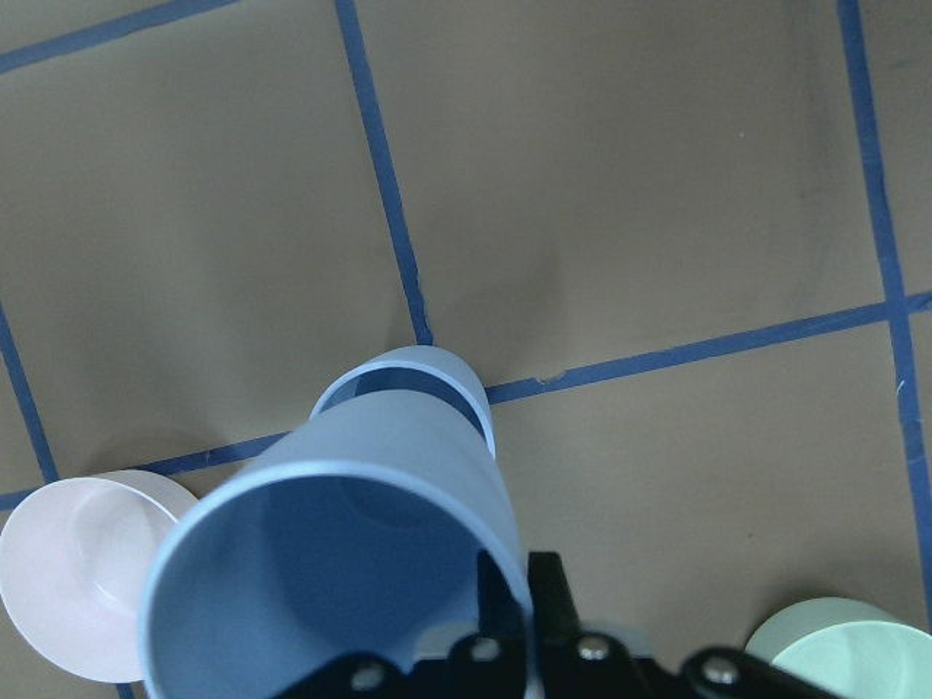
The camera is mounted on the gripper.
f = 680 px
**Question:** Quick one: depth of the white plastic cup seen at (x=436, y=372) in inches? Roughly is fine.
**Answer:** 12 in.

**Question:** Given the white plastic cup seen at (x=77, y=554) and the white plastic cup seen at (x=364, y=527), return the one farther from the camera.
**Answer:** The white plastic cup seen at (x=77, y=554).

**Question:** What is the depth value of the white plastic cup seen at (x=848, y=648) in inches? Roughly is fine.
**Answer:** 15 in.

